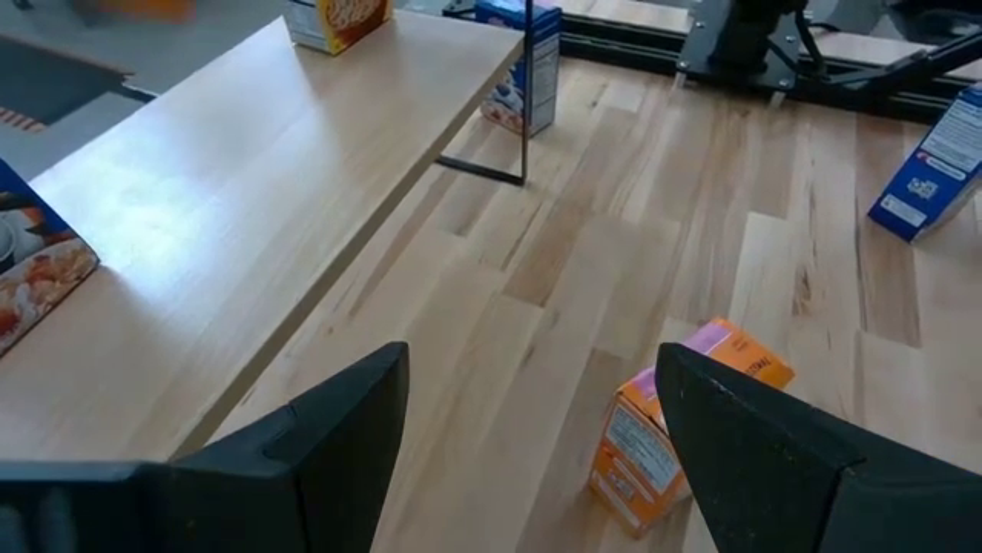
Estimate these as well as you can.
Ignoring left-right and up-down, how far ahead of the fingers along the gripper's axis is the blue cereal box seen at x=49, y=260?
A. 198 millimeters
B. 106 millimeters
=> B.
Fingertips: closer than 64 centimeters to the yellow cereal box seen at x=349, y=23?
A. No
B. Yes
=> B.
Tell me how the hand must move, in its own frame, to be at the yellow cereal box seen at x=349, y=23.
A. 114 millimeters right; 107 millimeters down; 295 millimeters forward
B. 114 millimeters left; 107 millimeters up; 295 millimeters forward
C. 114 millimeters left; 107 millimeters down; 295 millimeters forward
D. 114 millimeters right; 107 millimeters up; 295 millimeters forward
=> B.
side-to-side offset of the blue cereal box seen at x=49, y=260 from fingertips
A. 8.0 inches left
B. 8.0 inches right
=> A.
